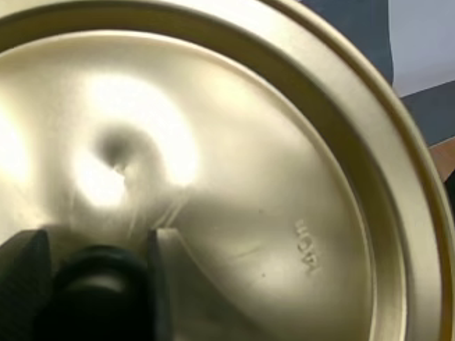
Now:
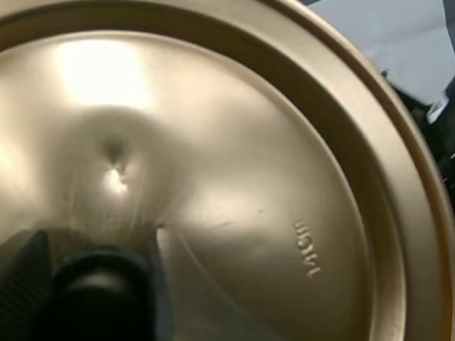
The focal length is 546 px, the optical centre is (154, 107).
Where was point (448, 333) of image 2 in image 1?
moved
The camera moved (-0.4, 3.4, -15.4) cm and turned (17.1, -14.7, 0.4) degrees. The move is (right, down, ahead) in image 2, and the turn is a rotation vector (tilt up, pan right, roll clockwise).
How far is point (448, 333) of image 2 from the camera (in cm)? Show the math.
Match in image 1: it moved, so can't triangulate
Estimated depth ≈ 14.3 cm
